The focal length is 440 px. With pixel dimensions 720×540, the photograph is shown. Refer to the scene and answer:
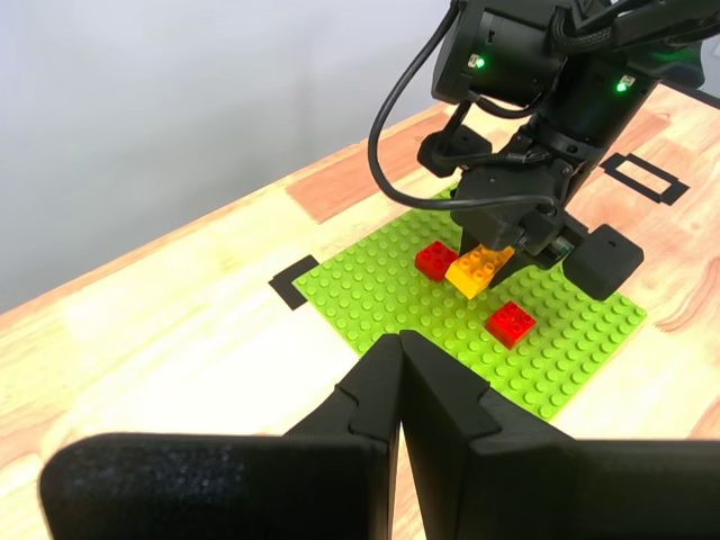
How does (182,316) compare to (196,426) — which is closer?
(196,426)

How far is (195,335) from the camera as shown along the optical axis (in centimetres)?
41.1

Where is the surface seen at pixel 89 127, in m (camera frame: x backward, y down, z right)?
(-0.859, -0.277, -0.524)

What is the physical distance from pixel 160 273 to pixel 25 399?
15.6 cm

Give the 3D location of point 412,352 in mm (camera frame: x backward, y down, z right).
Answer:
(-90, 17, 11)

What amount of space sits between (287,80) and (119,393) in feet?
3.022

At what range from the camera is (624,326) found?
1.398 ft

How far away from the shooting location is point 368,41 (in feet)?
3.867

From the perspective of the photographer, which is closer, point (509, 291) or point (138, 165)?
point (509, 291)

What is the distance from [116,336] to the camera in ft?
1.340

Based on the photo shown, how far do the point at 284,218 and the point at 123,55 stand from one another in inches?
22.99

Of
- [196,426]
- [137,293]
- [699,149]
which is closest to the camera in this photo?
[196,426]

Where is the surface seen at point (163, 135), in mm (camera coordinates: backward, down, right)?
(-972, -295, -427)

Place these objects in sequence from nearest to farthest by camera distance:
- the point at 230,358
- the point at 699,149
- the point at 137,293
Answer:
the point at 230,358 < the point at 137,293 < the point at 699,149

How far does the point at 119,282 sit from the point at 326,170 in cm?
27.3

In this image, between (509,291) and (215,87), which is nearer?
(509,291)

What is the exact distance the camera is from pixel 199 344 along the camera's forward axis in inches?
15.99

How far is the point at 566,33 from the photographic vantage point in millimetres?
256

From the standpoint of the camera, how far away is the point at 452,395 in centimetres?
7.1

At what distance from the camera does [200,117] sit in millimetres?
1005

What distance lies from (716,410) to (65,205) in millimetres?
1101

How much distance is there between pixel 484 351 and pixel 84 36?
2.762 ft

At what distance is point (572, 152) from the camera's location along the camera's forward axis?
0.970 feet
